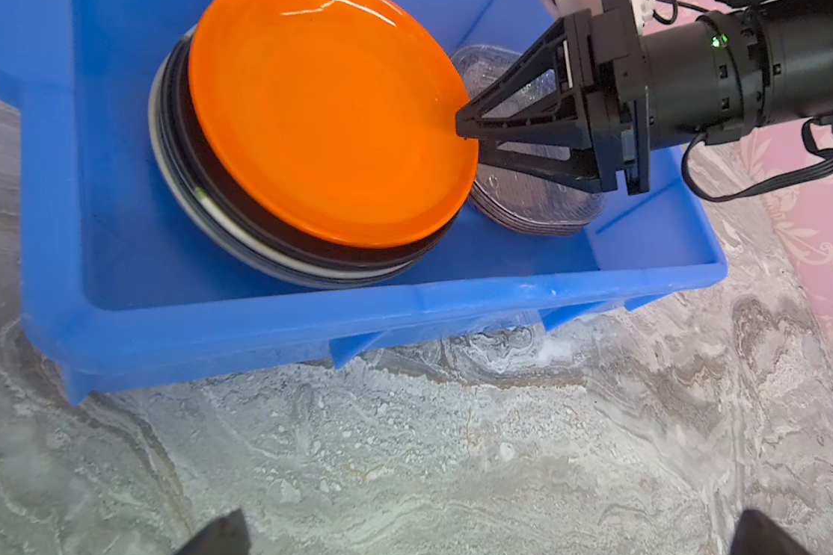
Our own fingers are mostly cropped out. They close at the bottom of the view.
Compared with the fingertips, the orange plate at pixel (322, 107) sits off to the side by 3 inches to the left.
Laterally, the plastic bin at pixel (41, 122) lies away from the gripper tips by 5 inches to the left.
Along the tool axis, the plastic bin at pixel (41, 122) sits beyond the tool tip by 3 inches.
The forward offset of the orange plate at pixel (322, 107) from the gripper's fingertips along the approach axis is 8 inches.
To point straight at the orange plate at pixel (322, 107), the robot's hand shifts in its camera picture up.
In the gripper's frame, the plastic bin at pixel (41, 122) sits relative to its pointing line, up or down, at 2 inches up.
